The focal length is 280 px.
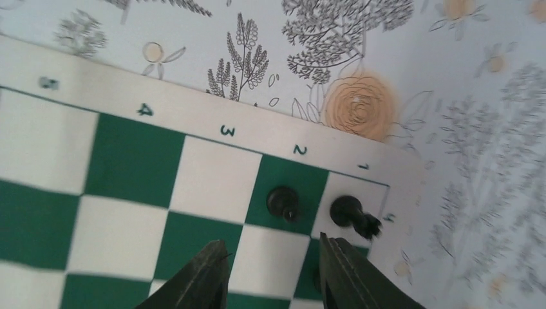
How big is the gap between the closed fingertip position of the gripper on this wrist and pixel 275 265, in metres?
0.057

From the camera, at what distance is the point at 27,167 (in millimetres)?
115

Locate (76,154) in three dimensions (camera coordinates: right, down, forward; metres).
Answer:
(-0.085, -0.001, 0.118)

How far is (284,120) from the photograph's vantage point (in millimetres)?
136

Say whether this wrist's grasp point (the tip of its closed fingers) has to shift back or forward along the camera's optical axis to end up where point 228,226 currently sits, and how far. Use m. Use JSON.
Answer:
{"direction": "forward", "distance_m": 0.043}

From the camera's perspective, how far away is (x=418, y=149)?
6.14 inches

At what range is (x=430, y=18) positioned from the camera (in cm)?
14.6

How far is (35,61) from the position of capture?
0.109 metres

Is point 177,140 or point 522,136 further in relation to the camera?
point 522,136

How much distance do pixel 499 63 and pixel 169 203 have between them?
0.198 metres

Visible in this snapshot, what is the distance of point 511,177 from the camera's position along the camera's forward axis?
17.4 centimetres

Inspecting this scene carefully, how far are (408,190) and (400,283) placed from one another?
0.194 ft

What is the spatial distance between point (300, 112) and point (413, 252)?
0.110 meters

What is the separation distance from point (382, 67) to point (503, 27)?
0.080 metres

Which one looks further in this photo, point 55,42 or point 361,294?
point 55,42

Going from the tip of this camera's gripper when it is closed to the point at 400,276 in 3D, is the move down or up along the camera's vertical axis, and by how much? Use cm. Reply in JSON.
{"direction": "down", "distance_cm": 3.9}

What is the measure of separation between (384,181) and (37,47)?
17.1 cm

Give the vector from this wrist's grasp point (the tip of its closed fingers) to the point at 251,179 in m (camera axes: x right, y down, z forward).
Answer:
(-0.013, -0.023, 0.042)

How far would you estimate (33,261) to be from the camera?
0.121m

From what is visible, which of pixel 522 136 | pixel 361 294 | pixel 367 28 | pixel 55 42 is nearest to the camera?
pixel 361 294

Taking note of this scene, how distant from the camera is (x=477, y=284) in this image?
0.595ft

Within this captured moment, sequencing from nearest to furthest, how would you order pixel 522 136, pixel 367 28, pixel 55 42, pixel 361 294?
pixel 361 294
pixel 55 42
pixel 367 28
pixel 522 136

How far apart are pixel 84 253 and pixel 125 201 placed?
0.030 metres

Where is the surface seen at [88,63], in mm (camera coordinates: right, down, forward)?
(-77, -39, 114)

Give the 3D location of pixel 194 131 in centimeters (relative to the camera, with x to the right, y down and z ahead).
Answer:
(-3.7, -1.2, 12.8)

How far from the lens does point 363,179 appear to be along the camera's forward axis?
15.0 centimetres
